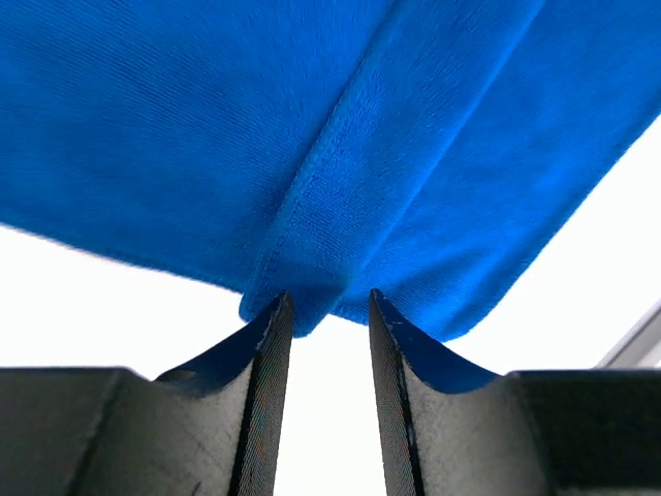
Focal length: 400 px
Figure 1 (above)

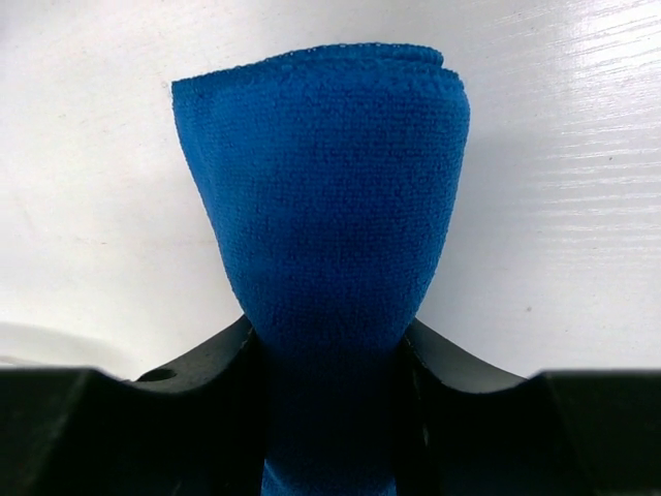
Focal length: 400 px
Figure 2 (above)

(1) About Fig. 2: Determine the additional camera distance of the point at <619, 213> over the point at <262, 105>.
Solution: 0.051 m
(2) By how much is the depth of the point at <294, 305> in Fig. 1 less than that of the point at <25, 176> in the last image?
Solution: 0.073 m
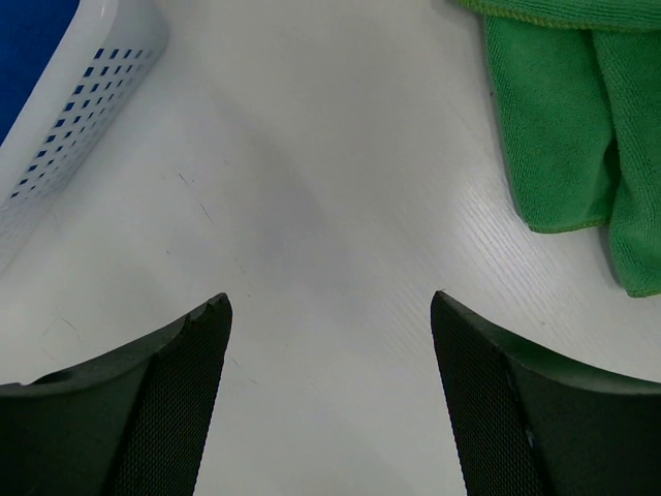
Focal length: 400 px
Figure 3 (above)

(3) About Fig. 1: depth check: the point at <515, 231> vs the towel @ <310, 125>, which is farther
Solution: the point at <515, 231>
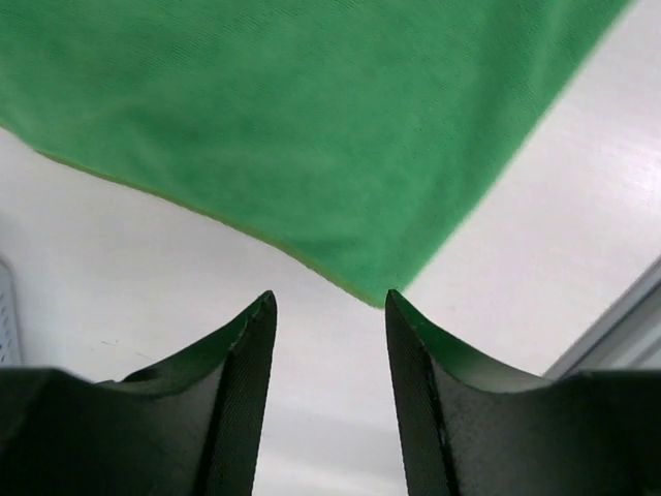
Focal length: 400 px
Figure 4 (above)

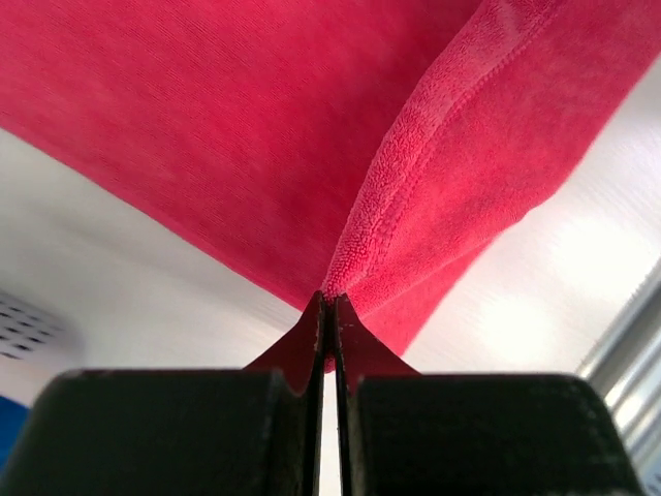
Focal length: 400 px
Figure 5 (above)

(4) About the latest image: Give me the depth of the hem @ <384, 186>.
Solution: 0.165 m
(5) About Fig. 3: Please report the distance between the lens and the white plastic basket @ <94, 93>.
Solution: 0.205 m
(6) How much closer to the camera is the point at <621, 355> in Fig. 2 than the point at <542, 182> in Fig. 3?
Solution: 0.071 m
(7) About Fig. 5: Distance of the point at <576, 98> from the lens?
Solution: 0.236 m
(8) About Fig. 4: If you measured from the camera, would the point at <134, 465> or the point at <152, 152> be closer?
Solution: the point at <134, 465>
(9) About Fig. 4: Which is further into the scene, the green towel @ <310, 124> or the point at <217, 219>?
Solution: the point at <217, 219>
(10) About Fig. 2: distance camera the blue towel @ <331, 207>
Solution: 0.078 m
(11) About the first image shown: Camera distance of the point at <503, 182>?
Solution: 0.143 m
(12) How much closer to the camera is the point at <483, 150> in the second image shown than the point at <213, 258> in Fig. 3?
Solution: 0.146 m
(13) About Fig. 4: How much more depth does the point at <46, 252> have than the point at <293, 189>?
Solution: 0.035 m
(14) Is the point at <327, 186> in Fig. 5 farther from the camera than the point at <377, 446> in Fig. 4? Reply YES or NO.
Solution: NO
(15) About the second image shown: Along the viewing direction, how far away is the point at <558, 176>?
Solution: 0.126 m
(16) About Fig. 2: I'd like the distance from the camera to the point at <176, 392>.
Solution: 0.032 m
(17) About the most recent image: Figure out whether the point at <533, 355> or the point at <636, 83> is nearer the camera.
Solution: the point at <636, 83>
